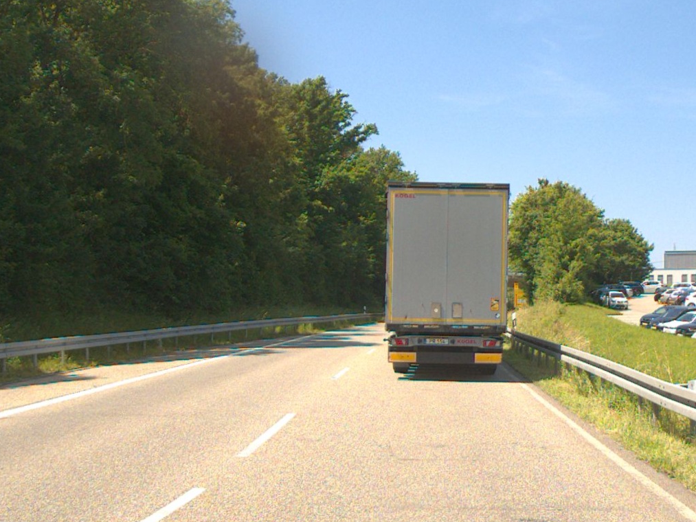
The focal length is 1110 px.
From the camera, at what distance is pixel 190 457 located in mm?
11192

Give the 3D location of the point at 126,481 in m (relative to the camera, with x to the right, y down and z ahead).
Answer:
(-1.92, 1.83, 9.77)

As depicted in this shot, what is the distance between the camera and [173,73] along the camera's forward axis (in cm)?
4514

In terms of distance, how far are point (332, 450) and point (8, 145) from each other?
73.2 feet

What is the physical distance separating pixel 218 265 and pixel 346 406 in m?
36.0

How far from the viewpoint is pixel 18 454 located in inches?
459

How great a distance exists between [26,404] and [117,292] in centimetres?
2936

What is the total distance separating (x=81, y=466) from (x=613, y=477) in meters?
5.05

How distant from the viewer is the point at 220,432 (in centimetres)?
1357

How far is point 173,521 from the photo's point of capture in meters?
7.89

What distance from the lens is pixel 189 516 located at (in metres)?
8.07

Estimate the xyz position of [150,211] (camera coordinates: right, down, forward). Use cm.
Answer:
(-845, -204, 4870)

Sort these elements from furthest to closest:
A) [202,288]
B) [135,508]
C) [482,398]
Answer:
[202,288], [482,398], [135,508]

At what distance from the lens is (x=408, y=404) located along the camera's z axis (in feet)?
57.4

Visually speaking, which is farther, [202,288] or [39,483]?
[202,288]

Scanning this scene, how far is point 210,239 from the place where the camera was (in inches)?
2138

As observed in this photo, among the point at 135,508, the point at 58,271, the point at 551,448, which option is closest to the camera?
the point at 135,508

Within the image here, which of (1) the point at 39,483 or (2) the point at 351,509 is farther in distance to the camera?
(1) the point at 39,483

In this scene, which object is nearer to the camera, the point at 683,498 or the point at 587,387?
the point at 683,498

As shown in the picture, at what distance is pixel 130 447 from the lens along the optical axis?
1213 cm

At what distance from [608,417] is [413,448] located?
415cm

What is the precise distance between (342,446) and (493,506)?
3.89 m

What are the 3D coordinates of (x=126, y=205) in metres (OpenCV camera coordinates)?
(-8.87, -2.12, 45.63)
